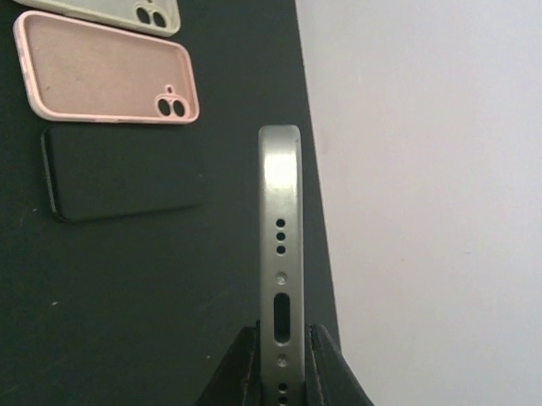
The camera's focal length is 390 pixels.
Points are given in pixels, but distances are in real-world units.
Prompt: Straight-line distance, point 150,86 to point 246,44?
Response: 169 millimeters.

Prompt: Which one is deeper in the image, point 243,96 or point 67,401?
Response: Point 243,96.

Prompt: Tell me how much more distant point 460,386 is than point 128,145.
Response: 151 millimeters.

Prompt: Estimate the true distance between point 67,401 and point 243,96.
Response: 342 millimeters.

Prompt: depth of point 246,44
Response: 470 millimeters.

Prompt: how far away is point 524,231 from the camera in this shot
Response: 420 millimeters.

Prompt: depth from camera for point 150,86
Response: 347 millimeters.

